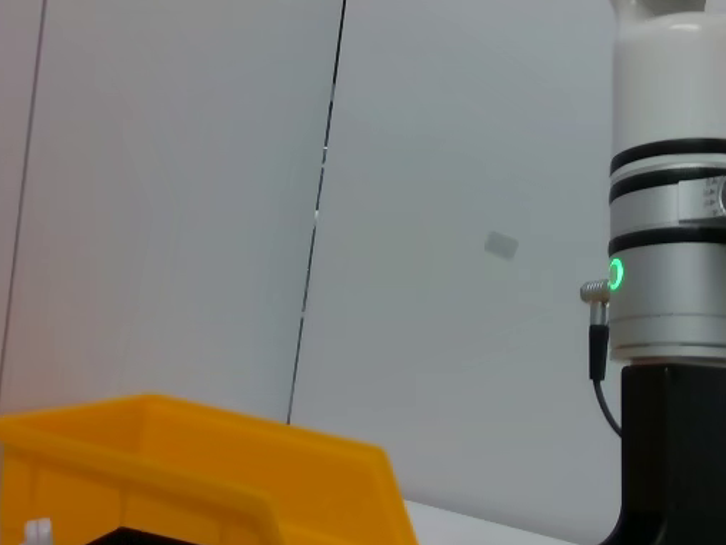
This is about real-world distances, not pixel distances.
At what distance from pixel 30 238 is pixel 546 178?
0.485 m

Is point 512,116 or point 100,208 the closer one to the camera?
point 100,208

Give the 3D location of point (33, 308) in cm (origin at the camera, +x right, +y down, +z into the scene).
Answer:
(-21.1, 2.3, 56.2)

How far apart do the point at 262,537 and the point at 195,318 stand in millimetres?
350

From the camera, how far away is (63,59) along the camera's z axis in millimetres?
564

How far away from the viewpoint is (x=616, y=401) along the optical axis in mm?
811

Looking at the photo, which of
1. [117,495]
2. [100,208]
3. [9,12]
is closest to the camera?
[117,495]

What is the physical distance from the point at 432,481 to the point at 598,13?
47.8 cm

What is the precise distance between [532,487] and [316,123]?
423 millimetres

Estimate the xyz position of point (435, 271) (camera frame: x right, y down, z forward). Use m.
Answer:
(0.073, -0.001, 0.873)

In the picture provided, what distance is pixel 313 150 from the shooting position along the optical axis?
2.971ft

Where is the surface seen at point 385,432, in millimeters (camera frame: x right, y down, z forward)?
(23, 163, 885)

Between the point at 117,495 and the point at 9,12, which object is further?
the point at 9,12

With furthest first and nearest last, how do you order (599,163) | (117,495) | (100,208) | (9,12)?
(599,163), (100,208), (9,12), (117,495)

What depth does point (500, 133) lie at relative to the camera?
33.74 inches

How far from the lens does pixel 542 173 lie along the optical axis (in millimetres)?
841

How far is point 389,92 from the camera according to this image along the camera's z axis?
90.0 cm

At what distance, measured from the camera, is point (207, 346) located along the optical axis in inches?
29.94

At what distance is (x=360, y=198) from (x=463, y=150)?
117 mm

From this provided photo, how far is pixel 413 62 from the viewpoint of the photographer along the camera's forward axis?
2.927ft

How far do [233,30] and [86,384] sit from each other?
1.055 ft

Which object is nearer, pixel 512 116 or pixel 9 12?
pixel 9 12

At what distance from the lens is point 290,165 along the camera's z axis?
86.3 centimetres
